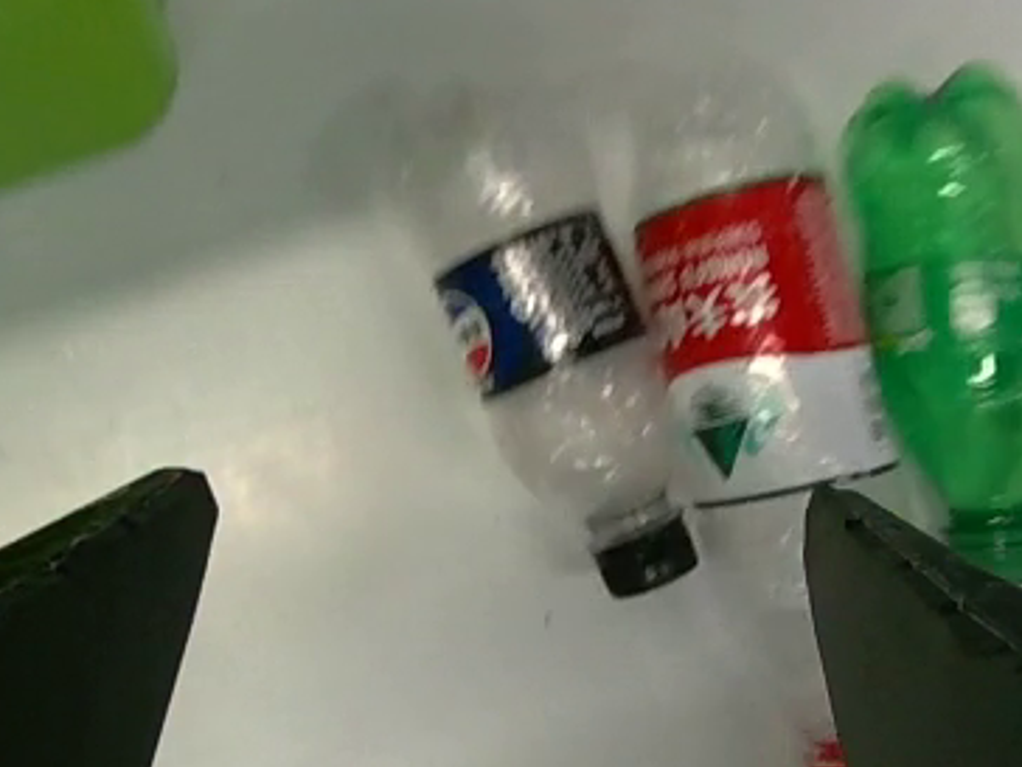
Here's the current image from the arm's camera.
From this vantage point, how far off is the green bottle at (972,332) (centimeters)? 32.6 cm.
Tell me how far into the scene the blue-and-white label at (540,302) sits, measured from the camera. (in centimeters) 31.4 cm.
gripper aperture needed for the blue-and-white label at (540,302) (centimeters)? 5.1 cm.
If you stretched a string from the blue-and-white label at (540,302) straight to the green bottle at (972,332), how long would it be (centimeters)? 12.9 cm.
